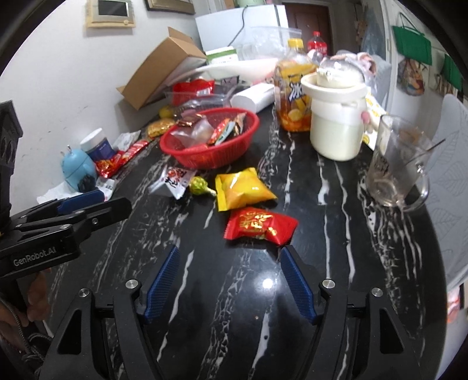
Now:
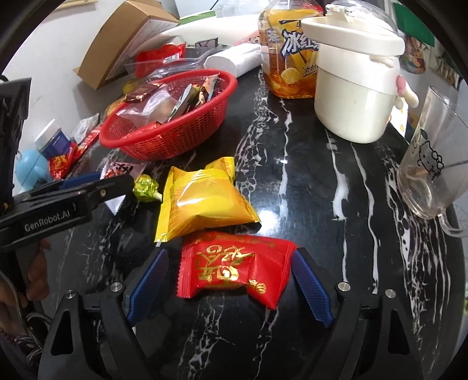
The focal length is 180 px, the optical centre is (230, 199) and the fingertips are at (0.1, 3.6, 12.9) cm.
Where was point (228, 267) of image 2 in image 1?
[257, 221]
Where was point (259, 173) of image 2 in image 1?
[272, 179]
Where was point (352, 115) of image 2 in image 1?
[333, 143]
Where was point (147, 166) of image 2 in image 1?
[196, 172]
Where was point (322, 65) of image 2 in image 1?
[313, 110]
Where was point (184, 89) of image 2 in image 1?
[220, 121]
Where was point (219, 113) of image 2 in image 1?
[247, 142]
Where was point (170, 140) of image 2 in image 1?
[216, 156]
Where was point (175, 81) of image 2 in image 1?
[212, 114]
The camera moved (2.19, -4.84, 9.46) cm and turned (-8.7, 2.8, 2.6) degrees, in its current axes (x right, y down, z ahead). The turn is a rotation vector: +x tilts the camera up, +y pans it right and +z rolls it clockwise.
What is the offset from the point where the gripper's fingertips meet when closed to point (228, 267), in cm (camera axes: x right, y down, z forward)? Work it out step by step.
Match in image 1: (257, 221)
Lens distortion: small
Without the rotation = (257, 221) rotated by (8.7, -2.8, -2.6) degrees = (248, 192)
Disparity in y = 192 - 267 = -75 px
Pixels from centre = 192 - 199 = -7 px
Depth = (focal length × move down - pixels from centre × move ahead) / disparity = (180 × (-4.84) - (-7) × 9.46) / (-75) = (-871.2 - (-66.22)) / (-75) = -804.98 / (-75) = 10.7 cm
Right of the camera ≈ -0.1 cm
Down from the camera ≈ 4.2 cm
Offset = (right, down, depth) - fingertips = (-0.1, 4.2, 10.7) - (0.1, 3.6, 12.9) = (-0.2, 0.6, -2.2) cm
Between the fingers? yes
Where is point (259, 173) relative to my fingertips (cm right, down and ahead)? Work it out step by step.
Match in image 1: (272, 179)
Lens distortion: small
Without the rotation = (272, 179) rotated by (8.7, -2.8, -2.6) degrees = (262, 149)
Disparity in y = 149 - 173 = -24 px
Pixels from centre = 149 - 199 = -50 px
Depth = (focal length × move down - pixels from centre × move ahead) / disparity = (180 × (-4.84) - (-50) × 9.46) / (-24) = (-871.2 - (-473)) / (-24) = -398.2 / (-24) = 16.6 cm
Right of the camera = (x - centre x) × depth / focal length = (259 - 230) × 16.6 / 180 = 2.7 cm
Down from the camera = (y - centre y) × depth / focal length = (173 - 199) × 16.6 / 180 = -2.4 cm
Offset = (right, down, depth) - fingertips = (2.7, -2.4, 16.6) - (0.1, 3.6, 12.9) = (2.6, -6.0, 3.7) cm
Between the fingers? no
